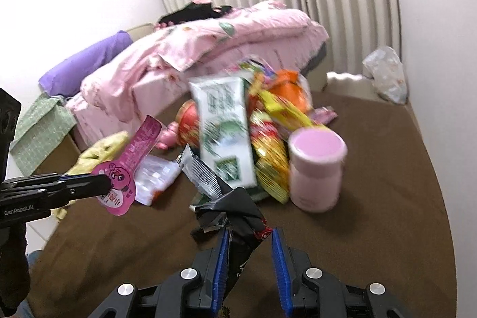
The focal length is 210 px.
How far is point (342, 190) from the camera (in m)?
0.21
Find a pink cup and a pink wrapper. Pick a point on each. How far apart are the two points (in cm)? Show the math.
Pink cup: at (318, 171), depth ≈ 16.6 cm
Pink wrapper: at (131, 164), depth ≈ 17.0 cm
Difference across the image ≈ 16.5 cm
Depth difference = 17.0 - 16.6 = 0.4 cm
Total distance = √(difference across the image² + depth difference²) = √(16.5² + 0.4²) = 16.5 cm
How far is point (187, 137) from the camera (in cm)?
26.4
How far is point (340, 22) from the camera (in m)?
1.41
